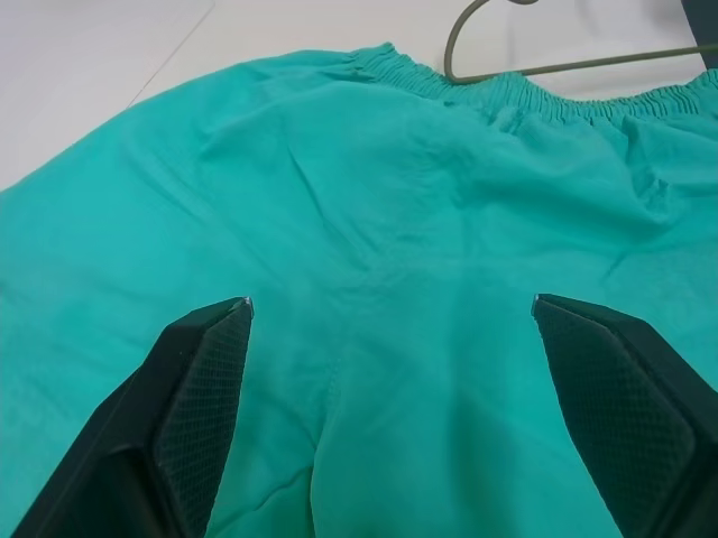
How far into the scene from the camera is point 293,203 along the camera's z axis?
21.0 centimetres

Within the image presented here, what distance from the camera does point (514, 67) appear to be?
28.6 centimetres

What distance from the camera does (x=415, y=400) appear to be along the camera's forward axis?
153 mm

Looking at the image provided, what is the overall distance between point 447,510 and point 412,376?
1.72 inches

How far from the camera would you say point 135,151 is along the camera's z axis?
232 millimetres

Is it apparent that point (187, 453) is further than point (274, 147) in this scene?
No

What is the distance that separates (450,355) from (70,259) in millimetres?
169

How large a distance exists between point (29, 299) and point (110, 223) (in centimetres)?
4.7

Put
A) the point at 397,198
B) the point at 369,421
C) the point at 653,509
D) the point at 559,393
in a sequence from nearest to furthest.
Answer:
the point at 653,509
the point at 559,393
the point at 369,421
the point at 397,198

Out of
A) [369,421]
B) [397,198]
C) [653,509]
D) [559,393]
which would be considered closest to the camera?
[653,509]

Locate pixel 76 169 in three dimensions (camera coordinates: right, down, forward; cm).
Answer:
(-14.4, -5.2, 22.4)

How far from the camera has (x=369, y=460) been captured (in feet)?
0.476

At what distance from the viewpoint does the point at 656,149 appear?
0.209m

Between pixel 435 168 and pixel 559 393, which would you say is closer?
pixel 559 393

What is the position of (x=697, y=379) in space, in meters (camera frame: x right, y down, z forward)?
(0.049, 0.016, 0.064)

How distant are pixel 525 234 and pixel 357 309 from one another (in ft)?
0.265

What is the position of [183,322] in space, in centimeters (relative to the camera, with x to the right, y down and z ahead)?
(-3.2, 0.9, 8.1)

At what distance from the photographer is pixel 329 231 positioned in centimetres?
20.1

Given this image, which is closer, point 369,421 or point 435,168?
point 369,421

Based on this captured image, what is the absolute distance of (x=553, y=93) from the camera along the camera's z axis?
0.270 metres

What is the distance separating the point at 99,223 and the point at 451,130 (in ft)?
0.565

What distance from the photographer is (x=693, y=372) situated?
0.065 metres
